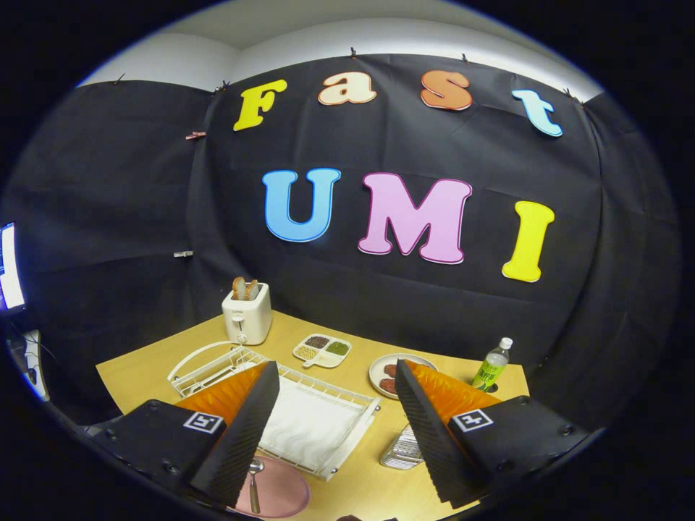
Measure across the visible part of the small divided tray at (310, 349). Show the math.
Real size ~ 16.6 cm
Edge pixels: (293, 350), (350, 350)
Apparent size = 350 - 293 = 57 px
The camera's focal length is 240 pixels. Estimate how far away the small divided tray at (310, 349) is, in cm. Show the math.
Distance = focal length * real size / apparent size = 240 * 16.6 / 57 = 69.9 cm
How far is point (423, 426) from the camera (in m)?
0.080
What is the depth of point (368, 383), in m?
0.538
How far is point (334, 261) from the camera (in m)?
0.839
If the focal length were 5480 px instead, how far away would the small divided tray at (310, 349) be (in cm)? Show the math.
Distance = focal length * real size / apparent size = 5480 * 16.6 / 57 = 1595.9 cm
